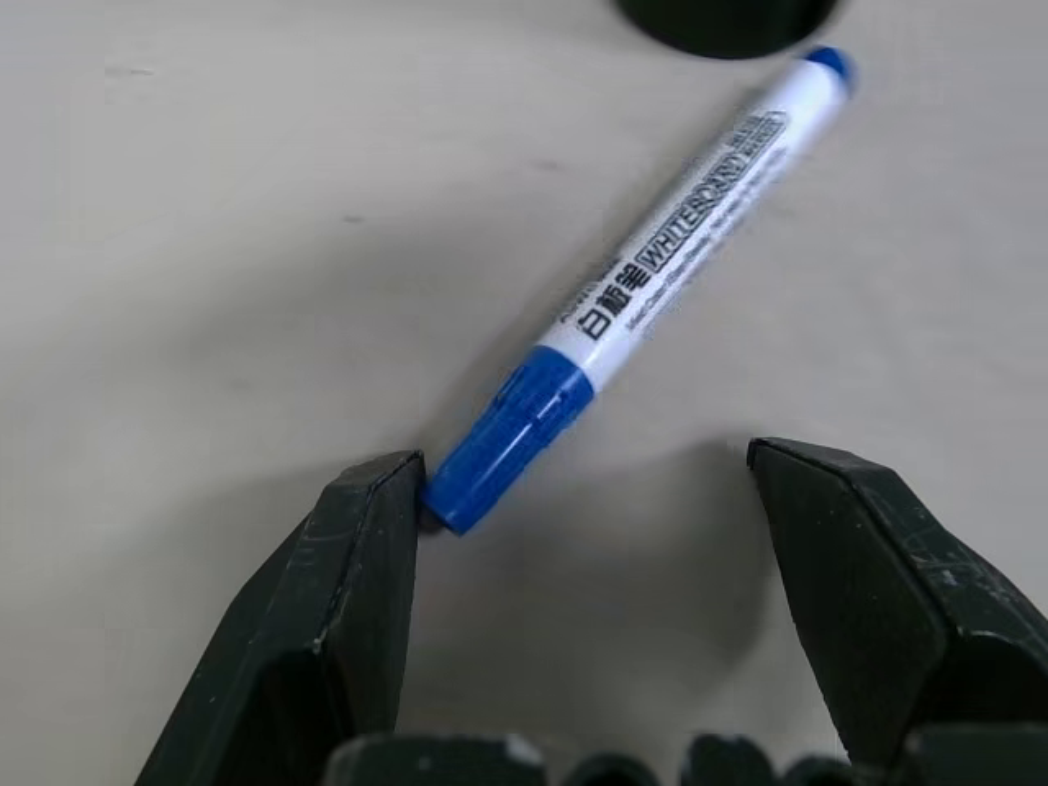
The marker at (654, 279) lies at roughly 11 cm from the camera.
